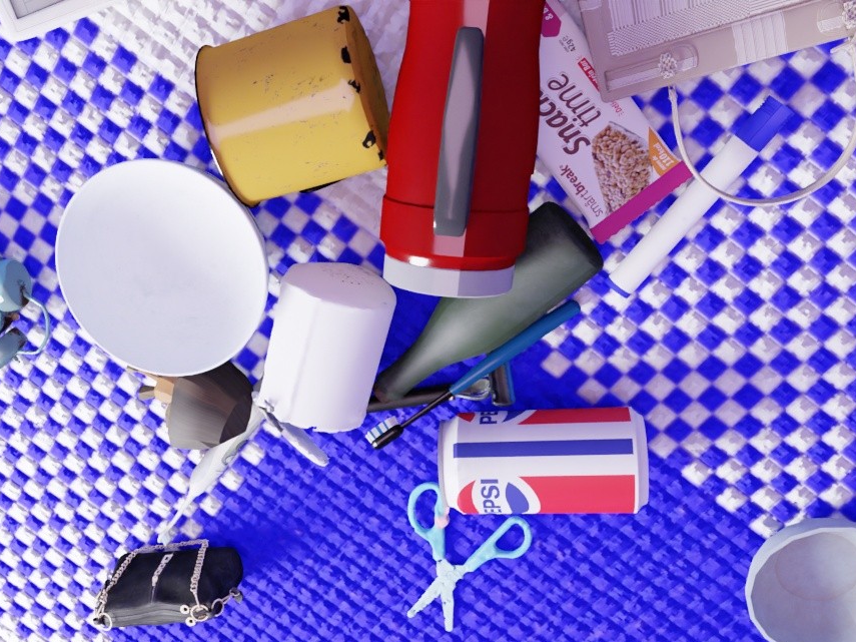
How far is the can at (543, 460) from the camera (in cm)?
62.2
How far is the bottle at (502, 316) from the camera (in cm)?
60.5
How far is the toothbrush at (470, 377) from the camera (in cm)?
61.9
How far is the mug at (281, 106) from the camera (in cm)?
56.5
